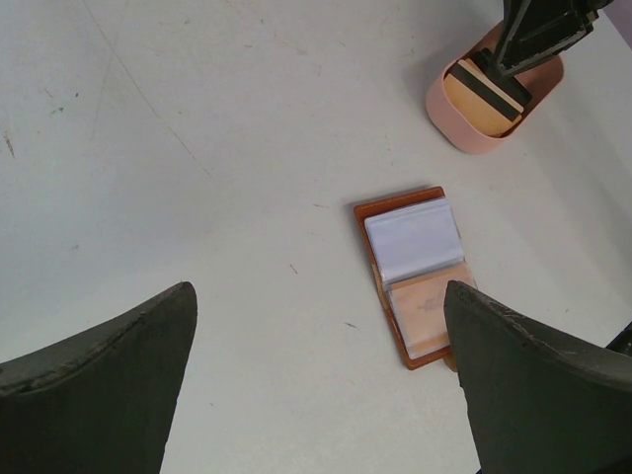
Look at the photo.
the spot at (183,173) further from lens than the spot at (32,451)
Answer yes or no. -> yes
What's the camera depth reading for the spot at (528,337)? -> The estimated depth of the spot at (528,337) from the camera is 3.6 inches.
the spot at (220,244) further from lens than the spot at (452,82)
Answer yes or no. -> no
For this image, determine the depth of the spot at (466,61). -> The spot at (466,61) lies at roughly 17.5 inches from the camera.
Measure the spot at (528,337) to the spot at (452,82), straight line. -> distance from the spot at (528,337) to the spot at (452,82) is roughly 16.2 inches
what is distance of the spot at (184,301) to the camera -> The camera sees the spot at (184,301) at a depth of 5.3 inches.
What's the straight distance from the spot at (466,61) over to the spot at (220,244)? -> The Euclidean distance from the spot at (466,61) to the spot at (220,244) measures 12.5 inches.
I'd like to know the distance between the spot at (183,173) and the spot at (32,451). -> The distance of the spot at (183,173) from the spot at (32,451) is about 13.0 inches.
